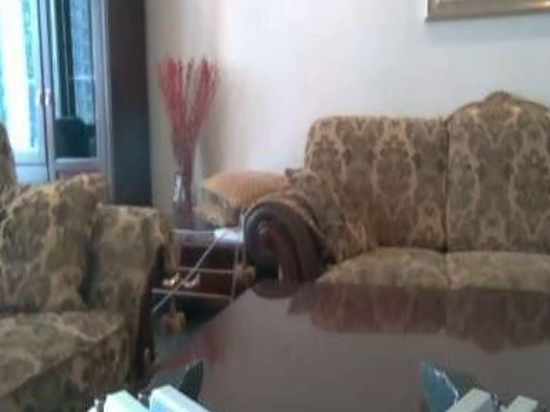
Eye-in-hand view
camera depth of point column 235, row 266: 2.14 m
point column 235, row 181 ↔ point column 341, row 245 distance: 0.76 m
more distant of point column 257, row 343 / point column 235, row 181: point column 235, row 181
